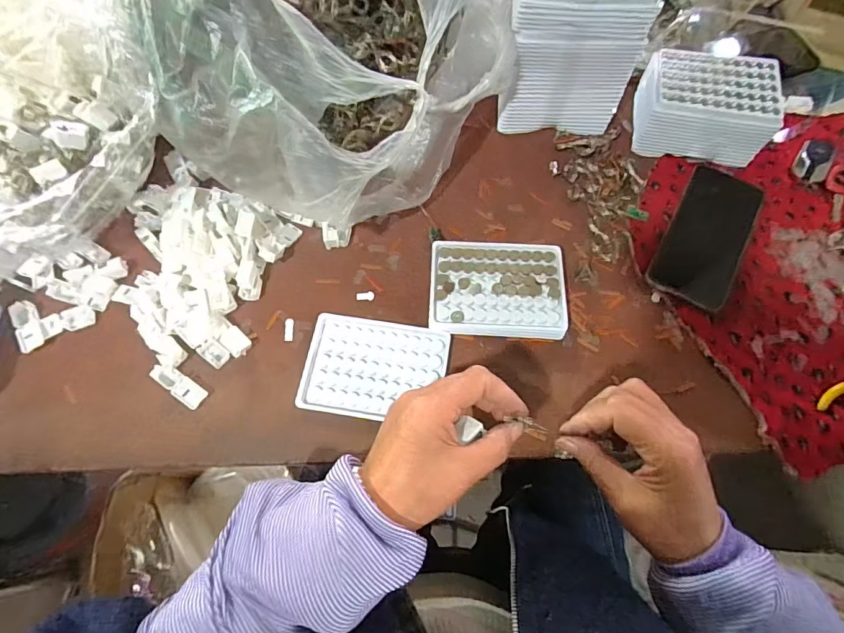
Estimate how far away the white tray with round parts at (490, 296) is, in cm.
45.8
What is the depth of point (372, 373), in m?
0.430
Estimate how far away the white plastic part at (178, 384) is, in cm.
42.0
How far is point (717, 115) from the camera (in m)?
0.482
